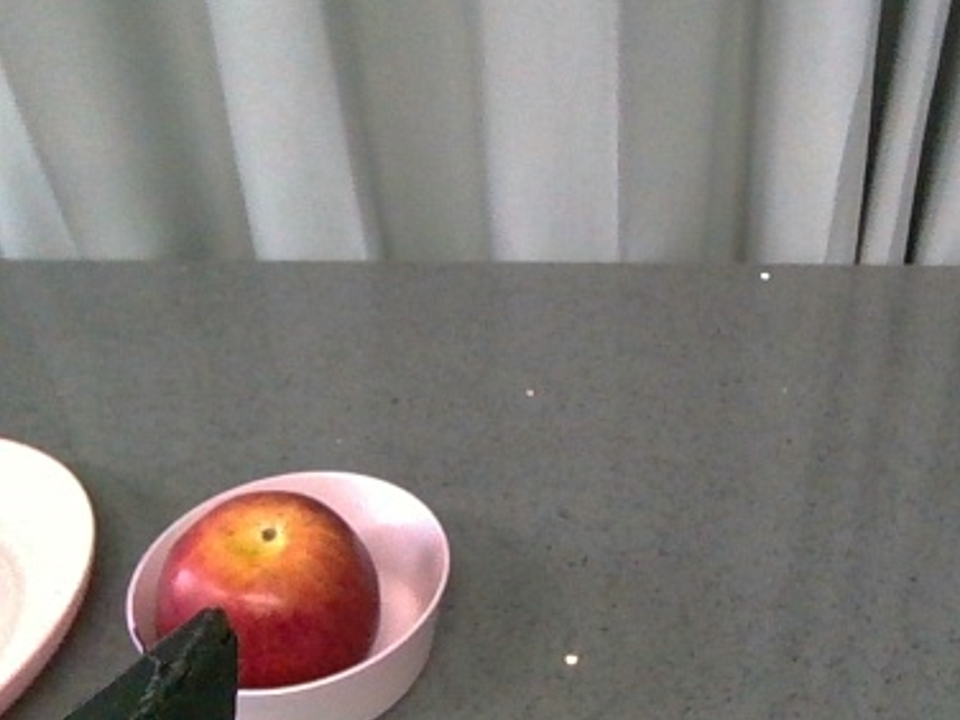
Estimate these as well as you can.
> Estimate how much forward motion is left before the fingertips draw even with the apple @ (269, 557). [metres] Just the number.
0.206
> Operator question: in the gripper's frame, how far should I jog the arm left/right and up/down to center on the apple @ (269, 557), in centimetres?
11.5 left / 15.3 down
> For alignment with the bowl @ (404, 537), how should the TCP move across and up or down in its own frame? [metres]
0.078 left / 0.186 down
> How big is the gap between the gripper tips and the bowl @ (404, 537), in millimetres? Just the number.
330
